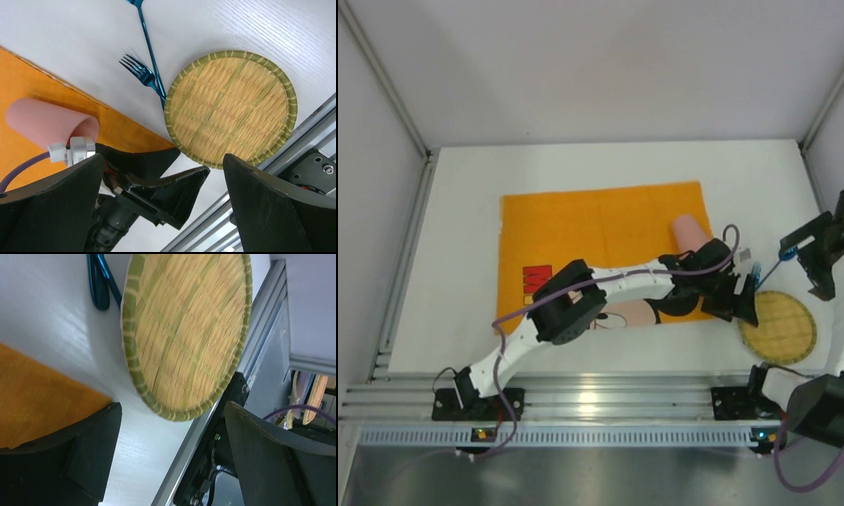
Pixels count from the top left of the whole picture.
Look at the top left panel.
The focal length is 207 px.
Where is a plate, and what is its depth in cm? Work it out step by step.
Position in the image: (231, 110)
Edges: (165, 116), (296, 101)
Apparent span = √((296 - 165)² + (116 - 101)²) = 132 px
True span ≈ 17.6 cm
Depth = focal length · true span / apparent span = 207 · 17.6 / 132 = 27.6 cm
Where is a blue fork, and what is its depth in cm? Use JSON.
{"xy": [140, 70], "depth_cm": 30.9}
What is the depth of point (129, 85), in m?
0.322
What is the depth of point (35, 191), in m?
0.078
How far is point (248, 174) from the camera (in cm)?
10.5
